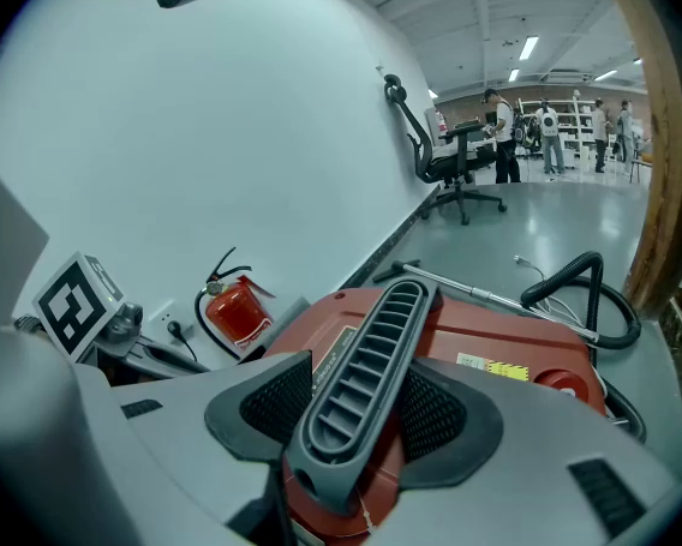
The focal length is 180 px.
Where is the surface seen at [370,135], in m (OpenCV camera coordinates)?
(0.167, -0.820, 0.903)

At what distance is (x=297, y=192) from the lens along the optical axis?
627mm

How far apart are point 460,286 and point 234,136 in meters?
0.915

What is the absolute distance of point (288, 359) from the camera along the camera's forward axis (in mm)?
86

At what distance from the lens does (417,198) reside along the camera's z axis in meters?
1.432

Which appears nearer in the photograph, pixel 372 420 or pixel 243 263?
pixel 372 420

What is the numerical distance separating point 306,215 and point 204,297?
443 millimetres

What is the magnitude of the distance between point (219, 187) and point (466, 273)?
100.6 centimetres

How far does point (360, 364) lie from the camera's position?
0.096 meters

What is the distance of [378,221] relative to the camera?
1019 mm

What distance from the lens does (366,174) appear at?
90.6cm

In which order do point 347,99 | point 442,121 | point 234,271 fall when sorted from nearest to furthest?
point 234,271
point 347,99
point 442,121

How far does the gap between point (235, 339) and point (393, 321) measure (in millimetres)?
447

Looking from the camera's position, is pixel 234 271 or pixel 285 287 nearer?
pixel 234 271

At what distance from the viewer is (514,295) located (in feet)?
1.710

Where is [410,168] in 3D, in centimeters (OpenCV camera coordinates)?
(56.1, -85.6, 129.1)

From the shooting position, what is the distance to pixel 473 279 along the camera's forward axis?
68.3cm

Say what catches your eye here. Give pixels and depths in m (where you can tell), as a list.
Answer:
- hose [587, 279]
- ribbed handle [362, 376]: 0.089 m
